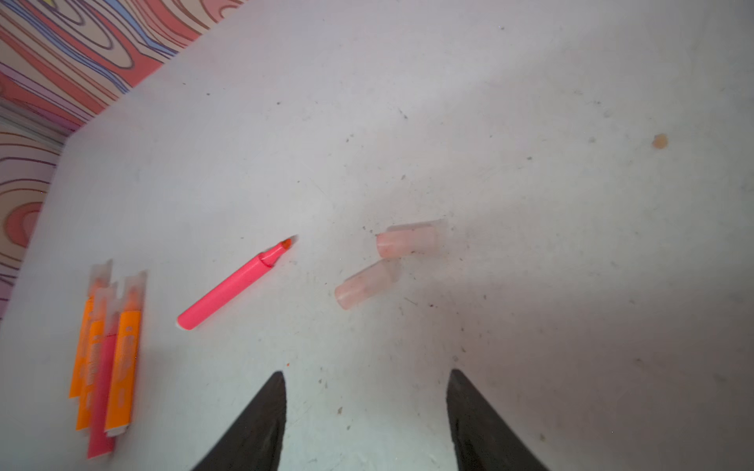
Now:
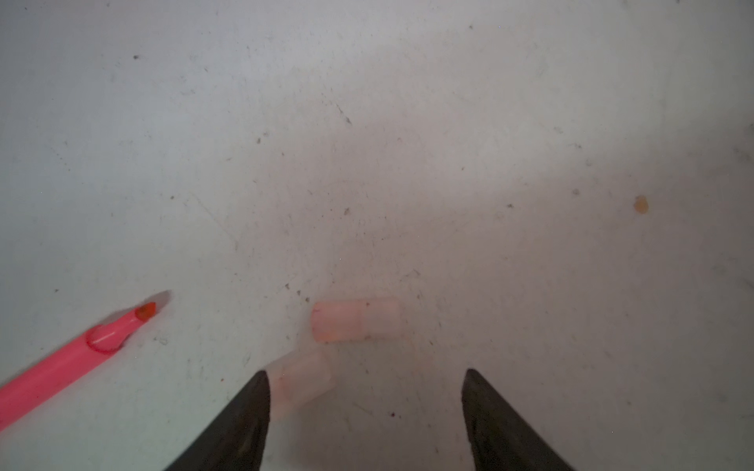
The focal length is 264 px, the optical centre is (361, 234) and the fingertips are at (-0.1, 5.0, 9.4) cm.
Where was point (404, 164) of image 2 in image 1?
[445, 140]
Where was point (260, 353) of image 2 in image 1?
[348, 268]
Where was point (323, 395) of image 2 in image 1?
[385, 292]
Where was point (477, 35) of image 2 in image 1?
[509, 34]
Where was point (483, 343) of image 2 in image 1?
[501, 258]
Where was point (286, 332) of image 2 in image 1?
[363, 255]
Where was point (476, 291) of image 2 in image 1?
[497, 222]
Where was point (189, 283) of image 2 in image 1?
[307, 229]
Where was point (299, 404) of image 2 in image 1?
[370, 297]
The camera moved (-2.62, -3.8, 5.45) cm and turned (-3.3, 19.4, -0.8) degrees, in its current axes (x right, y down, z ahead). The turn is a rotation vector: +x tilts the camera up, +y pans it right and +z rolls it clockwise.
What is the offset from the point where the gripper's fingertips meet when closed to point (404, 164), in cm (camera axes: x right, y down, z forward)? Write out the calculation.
Same point in image 1: (445, 140)
Lens distortion: small
With the camera's turn undone = (445, 140) rotated by (3.3, -19.4, 0.8) degrees = (355, 128)
Disparity in x = 355 - 404 = -49 px
Pixels from centre = 355 - 361 = -6 px
Depth = (focal length * move right - pixels from centre * move ahead) / disparity = (264 * (-2.62) - (-6) * 5.45) / (-49) = (-691.68 - (-32.7)) / (-49) = -658.98 / (-49) = 13.4 cm
Right of the camera ~ 2.2 cm
Down from the camera ~ -3.3 cm
Offset = (right, down, depth) - fingertips = (2.2, -3.3, 13.4) - (-0.1, 5.0, 9.4) = (2.3, -8.3, 4.0) cm
Would the fingertips close on that exact spot? no
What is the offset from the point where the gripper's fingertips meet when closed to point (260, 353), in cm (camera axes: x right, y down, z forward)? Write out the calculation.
Same point in image 1: (348, 268)
Lens distortion: small
With the camera's turn undone = (348, 268) rotated by (3.3, -19.4, 0.8) degrees = (253, 254)
Disparity in y = 254 - 353 = -99 px
Pixels from centre = 254 - 234 = 20 px
Depth = (focal length * move down - pixels from centre * move ahead) / disparity = (264 * (-3.8) - 20 * 5.45) / (-99) = (-1003.2 - 109) / (-99) = -1112.2 / (-99) = 11.2 cm
Right of the camera ~ -4.3 cm
Down from the camera ~ 4.7 cm
Offset = (right, down, depth) - fingertips = (-4.3, 4.7, 11.2) - (-0.1, 5.0, 9.4) = (-4.2, -0.3, 1.8) cm
Would the fingertips close on that exact spot? no
